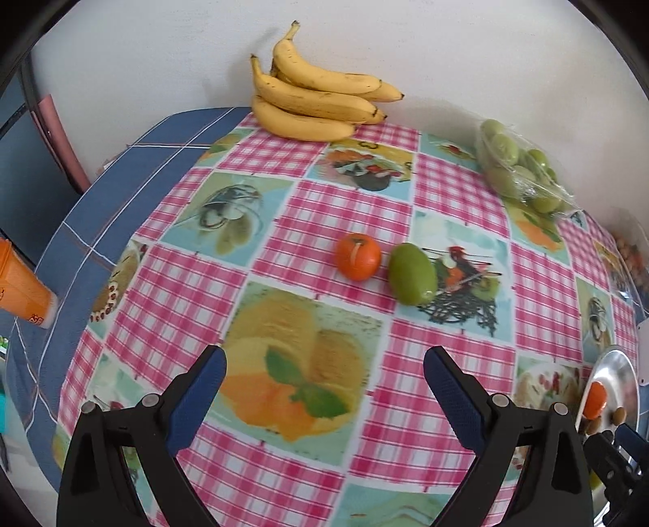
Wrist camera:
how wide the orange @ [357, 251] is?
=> 3.4 centimeters.
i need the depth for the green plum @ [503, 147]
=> 22.0 centimeters.
